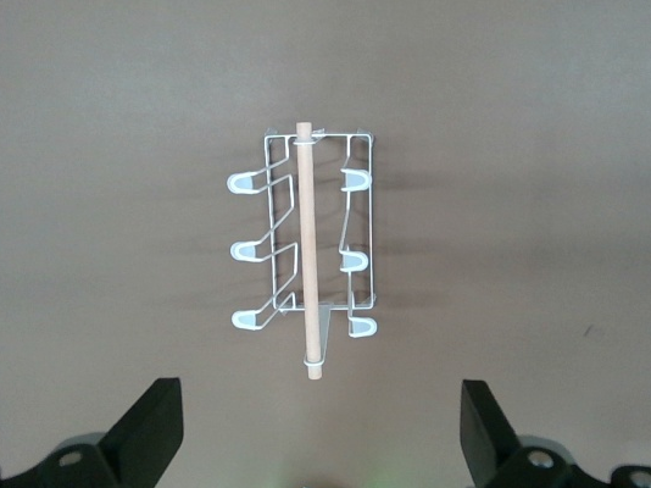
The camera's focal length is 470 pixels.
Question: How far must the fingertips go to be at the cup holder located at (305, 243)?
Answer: Around 28.1 centimeters to the cup holder located at (305, 243).

